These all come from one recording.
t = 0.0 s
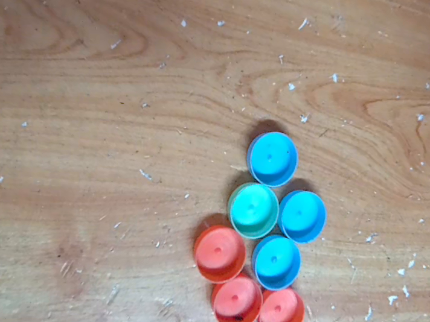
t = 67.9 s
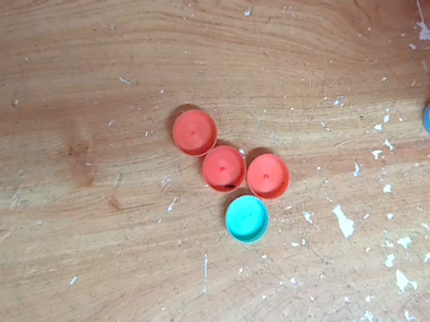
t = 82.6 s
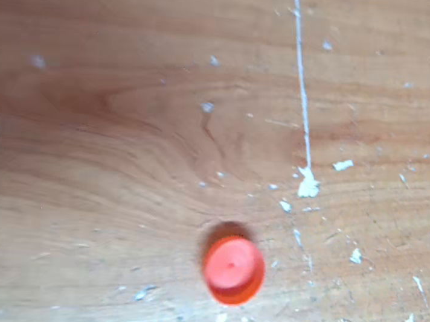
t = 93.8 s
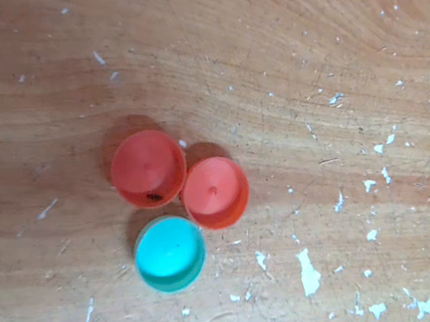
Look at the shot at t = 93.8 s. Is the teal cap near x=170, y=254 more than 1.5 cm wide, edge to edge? yes
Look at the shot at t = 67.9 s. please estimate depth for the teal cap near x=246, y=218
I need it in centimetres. 24.6 cm
